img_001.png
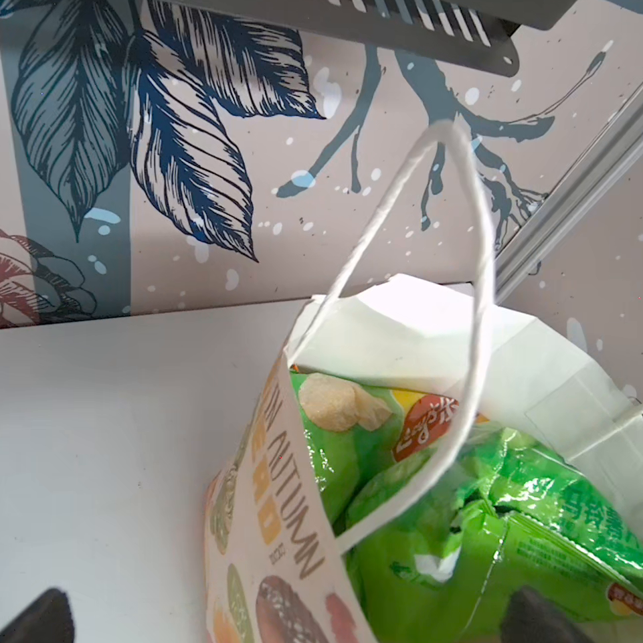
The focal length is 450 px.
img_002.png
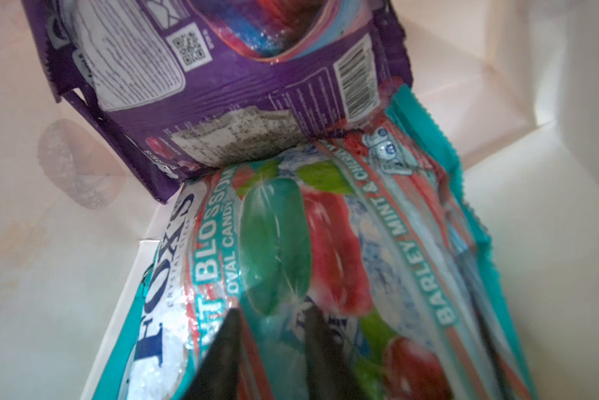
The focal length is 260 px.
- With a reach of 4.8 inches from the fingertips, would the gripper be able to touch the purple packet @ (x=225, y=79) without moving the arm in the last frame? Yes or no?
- yes
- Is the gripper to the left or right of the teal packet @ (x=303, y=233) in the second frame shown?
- left
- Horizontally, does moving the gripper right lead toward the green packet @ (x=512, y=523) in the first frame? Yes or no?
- yes
